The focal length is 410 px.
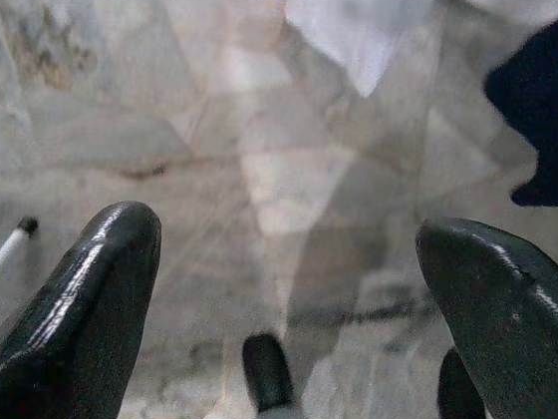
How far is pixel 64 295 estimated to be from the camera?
0.061 metres

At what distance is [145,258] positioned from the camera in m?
0.086

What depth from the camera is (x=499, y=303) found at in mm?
73

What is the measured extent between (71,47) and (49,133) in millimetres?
177

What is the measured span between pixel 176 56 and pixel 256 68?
0.512 feet

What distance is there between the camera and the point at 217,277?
0.680m

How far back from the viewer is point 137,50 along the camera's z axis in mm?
753

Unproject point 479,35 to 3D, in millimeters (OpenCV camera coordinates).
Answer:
(408, -353, 806)

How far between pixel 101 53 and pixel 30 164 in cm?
24.8

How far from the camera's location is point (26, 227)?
66.0 centimetres

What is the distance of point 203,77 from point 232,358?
0.510 meters

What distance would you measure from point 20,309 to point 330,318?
0.648m

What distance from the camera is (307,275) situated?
688 mm

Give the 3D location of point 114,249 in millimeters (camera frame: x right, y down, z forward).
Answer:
(-30, 7, 73)

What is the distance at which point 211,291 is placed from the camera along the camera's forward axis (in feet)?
2.214

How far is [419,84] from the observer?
30.40 inches

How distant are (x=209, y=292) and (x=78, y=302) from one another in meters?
0.632

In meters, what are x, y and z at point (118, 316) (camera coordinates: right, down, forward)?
(-0.029, 0.019, 0.071)
